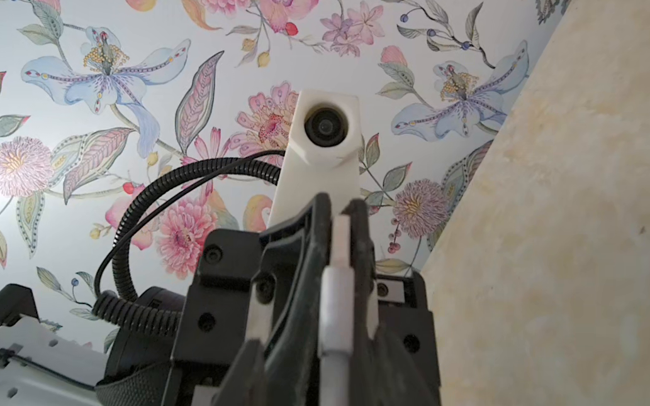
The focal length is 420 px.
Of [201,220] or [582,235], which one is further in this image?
[201,220]

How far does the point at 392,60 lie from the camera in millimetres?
646

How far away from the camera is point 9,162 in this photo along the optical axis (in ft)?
2.212

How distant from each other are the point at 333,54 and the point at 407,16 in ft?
0.422

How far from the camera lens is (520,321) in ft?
1.300

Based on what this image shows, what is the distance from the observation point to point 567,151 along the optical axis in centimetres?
42.5

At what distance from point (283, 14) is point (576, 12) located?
16.20 inches

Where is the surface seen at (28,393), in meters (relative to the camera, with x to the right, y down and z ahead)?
(-0.170, 0.099, 0.261)

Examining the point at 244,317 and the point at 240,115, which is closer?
the point at 244,317

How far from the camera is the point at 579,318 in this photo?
335mm

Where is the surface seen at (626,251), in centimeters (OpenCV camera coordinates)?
(21.7, 2.9, 31.6)

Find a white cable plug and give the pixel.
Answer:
(336, 298)

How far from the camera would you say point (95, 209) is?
27.35 inches

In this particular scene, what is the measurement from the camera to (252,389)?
8.6 cm

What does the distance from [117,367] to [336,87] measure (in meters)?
0.517

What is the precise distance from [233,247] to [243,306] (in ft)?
0.067

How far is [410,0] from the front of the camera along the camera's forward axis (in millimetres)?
625
